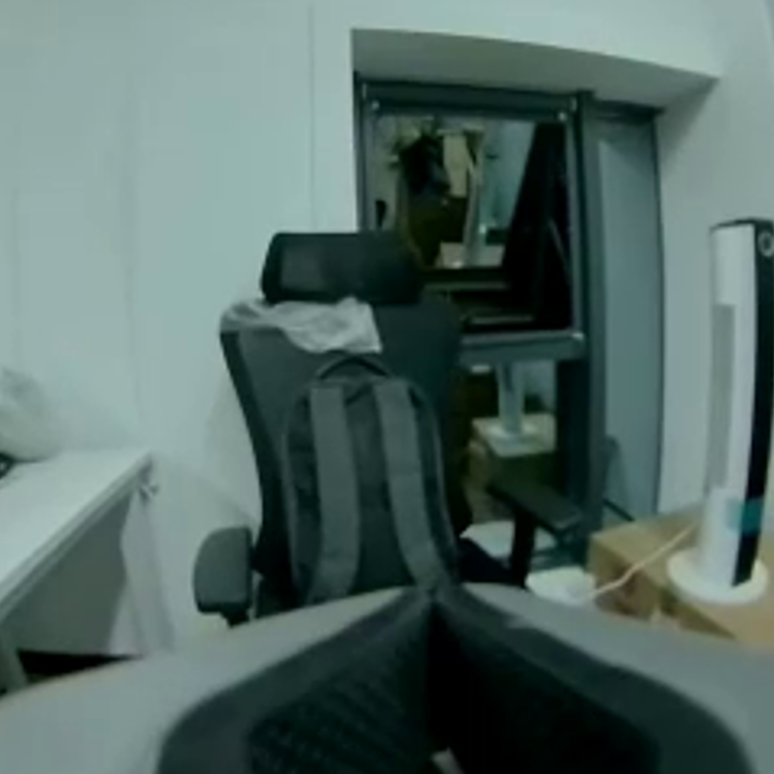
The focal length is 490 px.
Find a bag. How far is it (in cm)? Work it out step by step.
Pixel: (364, 458)
Edges: (287, 486), (440, 462)
Size in pixels = √((440 − 287)² + (486 − 462)²) = 155 px
Physical size ≈ 27.6 cm
Depth = focal length × physical size ÷ size in pixels = 490 × 27.6 ÷ 155 = 87.3 cm
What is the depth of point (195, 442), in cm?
131.4
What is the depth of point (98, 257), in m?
1.217
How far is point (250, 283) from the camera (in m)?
1.285
